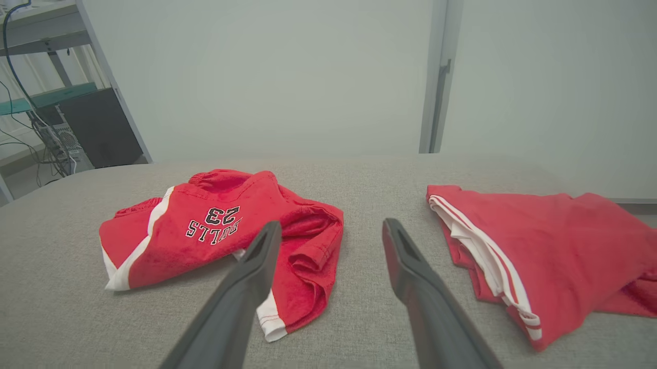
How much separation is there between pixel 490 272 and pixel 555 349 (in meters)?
0.068

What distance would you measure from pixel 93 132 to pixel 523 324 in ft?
6.604

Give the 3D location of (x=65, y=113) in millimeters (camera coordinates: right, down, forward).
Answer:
(-1303, -462, 1199)

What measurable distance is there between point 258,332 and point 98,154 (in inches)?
72.66

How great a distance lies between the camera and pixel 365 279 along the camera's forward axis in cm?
24.0

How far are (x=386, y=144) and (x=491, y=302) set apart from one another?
0.648 m

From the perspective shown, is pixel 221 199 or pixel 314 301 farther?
pixel 221 199

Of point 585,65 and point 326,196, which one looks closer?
point 326,196

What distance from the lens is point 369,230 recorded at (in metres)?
0.292

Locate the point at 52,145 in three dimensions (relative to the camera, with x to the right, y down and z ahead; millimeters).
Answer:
(-1391, -308, 1218)

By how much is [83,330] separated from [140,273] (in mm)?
71

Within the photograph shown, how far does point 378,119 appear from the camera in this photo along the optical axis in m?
0.761

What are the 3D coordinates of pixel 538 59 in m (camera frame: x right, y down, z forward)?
(0.533, -0.375, 0.623)

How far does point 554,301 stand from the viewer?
0.633ft

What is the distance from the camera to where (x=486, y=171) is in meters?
0.413

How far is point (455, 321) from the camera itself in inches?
2.52

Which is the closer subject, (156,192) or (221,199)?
(221,199)

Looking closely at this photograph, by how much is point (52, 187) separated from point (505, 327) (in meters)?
0.795

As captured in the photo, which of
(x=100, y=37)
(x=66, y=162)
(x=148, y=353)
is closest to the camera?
(x=148, y=353)

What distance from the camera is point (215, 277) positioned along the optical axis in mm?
255

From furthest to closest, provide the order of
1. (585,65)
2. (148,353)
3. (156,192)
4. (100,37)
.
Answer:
(100,37)
(585,65)
(156,192)
(148,353)

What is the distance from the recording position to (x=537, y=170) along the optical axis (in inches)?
16.41

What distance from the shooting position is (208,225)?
277 millimetres
